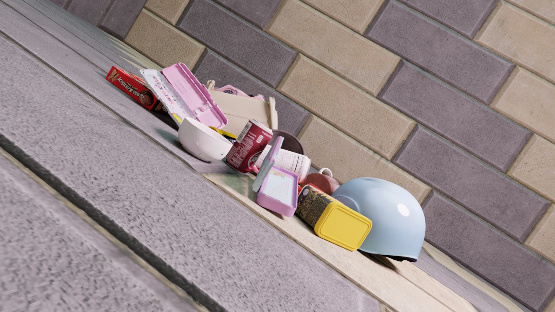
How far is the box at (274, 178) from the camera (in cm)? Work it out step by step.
Edges: (280, 136), (280, 214)
Actual span: about 15.3 cm
Span in the image = 214 - 136 = 78 px
Focal length: about 400 px
Distance = focal length * actual span / span in the image = 400 * 15.3 / 78 = 78.5 cm
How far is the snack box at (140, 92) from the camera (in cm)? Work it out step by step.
Edges: (110, 69), (167, 111)
Actual span: about 17.8 cm
Span in the image = sqrt((167 - 110)^2 + (111 - 69)^2) = 71 px
Distance = focal length * actual span / span in the image = 400 * 17.8 / 71 = 100.3 cm
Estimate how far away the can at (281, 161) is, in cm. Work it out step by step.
Edges: (260, 154), (309, 171)
Actual span: about 12.3 cm
Span in the image = sqrt((309 - 260)^2 + (171 - 154)^2) = 52 px
Distance = focal length * actual span / span in the image = 400 * 12.3 / 52 = 94.6 cm
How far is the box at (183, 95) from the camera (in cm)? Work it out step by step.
Edges: (140, 70), (227, 123)
Actual span: about 24.2 cm
Span in the image = sqrt((227 - 140)^2 + (123 - 70)^2) = 102 px
Distance = focal length * actual span / span in the image = 400 * 24.2 / 102 = 94.9 cm
